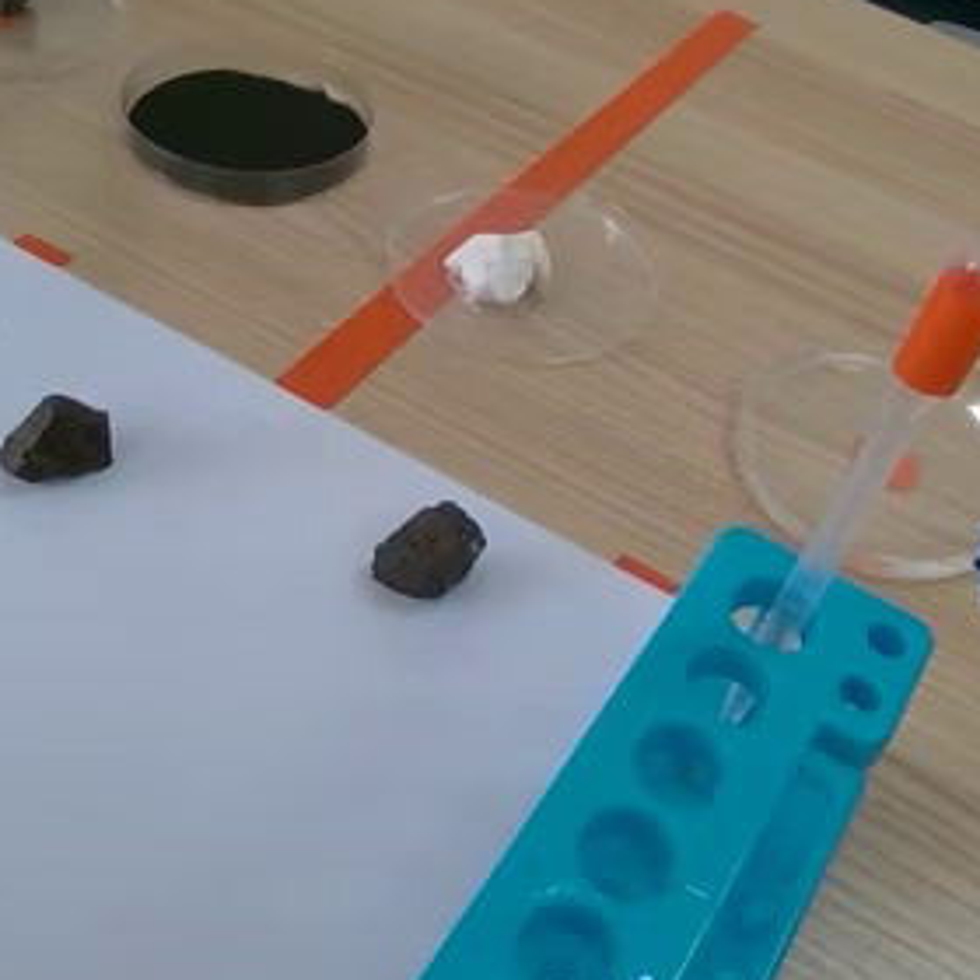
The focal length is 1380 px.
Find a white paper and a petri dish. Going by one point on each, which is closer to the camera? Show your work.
White paper: pixel (169, 799), depth: about 31.0 cm
Petri dish: pixel (589, 302), depth: about 45.8 cm
Compare the depths: 31.0 < 45.8
Closer to the camera: white paper
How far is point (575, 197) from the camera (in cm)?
50.0
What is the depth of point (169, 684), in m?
0.330
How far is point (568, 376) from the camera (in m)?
0.431
